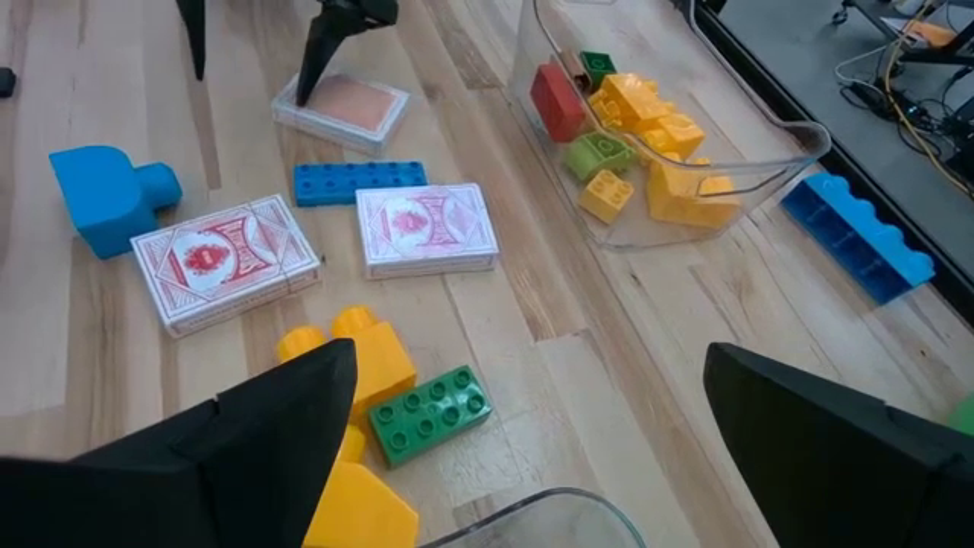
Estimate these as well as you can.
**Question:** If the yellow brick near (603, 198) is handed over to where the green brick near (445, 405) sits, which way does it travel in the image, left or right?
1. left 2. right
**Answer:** 1

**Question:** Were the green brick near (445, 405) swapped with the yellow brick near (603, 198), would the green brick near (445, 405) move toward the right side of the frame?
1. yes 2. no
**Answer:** 1

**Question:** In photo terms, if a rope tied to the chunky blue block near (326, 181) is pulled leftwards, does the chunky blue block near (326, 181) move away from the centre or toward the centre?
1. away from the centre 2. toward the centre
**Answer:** 1

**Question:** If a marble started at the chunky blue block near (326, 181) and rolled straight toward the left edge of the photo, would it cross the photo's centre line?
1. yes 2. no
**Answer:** 2

